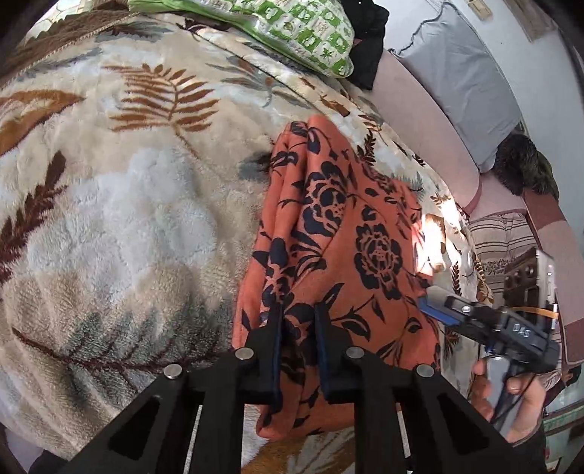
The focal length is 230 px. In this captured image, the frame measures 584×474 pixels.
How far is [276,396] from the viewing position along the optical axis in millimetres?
63

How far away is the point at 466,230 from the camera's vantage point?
2.443ft

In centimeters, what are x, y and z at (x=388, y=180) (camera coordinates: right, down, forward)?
(12.5, -7.5, 27.7)

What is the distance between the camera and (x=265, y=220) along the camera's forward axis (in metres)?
0.157

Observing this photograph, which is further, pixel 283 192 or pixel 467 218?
pixel 467 218

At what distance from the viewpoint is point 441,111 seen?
0.583 meters

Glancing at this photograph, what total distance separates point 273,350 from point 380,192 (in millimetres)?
211

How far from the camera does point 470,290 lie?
51.5cm

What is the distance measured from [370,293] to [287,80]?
0.347 m

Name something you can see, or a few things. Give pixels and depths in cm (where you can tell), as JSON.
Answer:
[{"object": "striped cloth", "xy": [499, 239]}, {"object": "fleece blanket", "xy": [126, 216], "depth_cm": 10.9}, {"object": "grey pillow", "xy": [457, 78]}, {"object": "green checked pillow", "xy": [295, 25]}]

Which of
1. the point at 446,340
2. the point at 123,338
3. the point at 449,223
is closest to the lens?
the point at 123,338

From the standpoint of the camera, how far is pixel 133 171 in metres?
0.118

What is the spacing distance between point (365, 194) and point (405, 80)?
0.563 meters

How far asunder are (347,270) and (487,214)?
3.295ft

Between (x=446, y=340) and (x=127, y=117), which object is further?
(x=446, y=340)

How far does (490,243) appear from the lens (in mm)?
667

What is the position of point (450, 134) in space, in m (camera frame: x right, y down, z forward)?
(0.539, -0.360, 0.599)

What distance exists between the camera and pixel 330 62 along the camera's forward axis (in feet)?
1.183
